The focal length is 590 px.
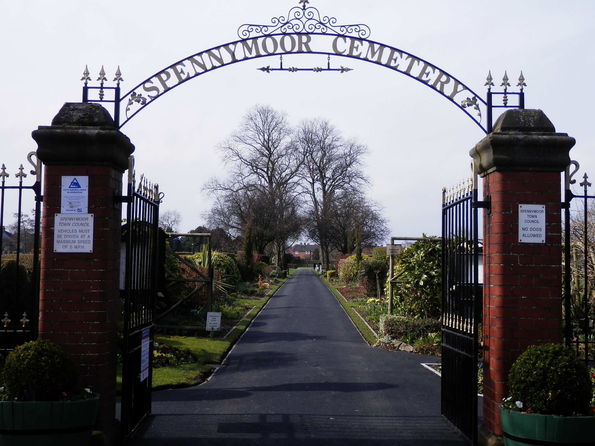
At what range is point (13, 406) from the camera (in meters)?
4.84

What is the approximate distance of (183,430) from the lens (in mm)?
6523

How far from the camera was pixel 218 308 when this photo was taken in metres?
19.5

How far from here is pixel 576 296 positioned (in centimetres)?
1010

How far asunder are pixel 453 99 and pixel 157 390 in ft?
19.6

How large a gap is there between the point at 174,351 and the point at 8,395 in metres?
6.65

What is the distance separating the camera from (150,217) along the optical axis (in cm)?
687

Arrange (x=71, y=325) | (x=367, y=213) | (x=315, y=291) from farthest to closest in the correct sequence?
(x=367, y=213), (x=315, y=291), (x=71, y=325)

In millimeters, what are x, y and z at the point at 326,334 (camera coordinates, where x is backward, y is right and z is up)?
(-16297, 807, -3089)

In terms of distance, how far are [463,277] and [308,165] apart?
51.6 m

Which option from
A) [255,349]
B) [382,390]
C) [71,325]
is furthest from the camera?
[255,349]

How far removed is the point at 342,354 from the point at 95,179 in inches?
333

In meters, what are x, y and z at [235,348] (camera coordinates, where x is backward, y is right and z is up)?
(-14.02, -1.48, -2.97)

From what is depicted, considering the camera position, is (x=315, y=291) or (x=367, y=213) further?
(x=367, y=213)

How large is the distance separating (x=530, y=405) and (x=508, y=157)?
2.28m

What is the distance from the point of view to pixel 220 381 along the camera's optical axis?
9.86m

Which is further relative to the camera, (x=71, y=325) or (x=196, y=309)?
(x=196, y=309)

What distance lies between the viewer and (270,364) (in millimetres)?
11633

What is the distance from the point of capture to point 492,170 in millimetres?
5867

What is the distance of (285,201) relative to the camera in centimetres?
5306

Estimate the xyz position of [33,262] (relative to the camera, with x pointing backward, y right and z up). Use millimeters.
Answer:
(-5598, -2505, -379)

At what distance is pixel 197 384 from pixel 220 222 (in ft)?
140

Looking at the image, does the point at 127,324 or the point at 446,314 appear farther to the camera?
the point at 446,314
